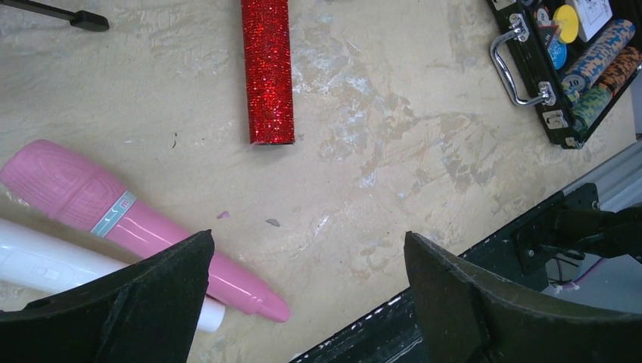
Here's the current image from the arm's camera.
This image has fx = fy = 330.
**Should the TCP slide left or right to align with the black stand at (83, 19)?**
left

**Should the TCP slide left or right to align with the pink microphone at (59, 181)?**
left

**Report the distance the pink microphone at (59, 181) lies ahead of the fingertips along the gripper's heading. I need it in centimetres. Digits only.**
5.8

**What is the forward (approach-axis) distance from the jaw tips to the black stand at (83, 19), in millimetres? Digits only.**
154

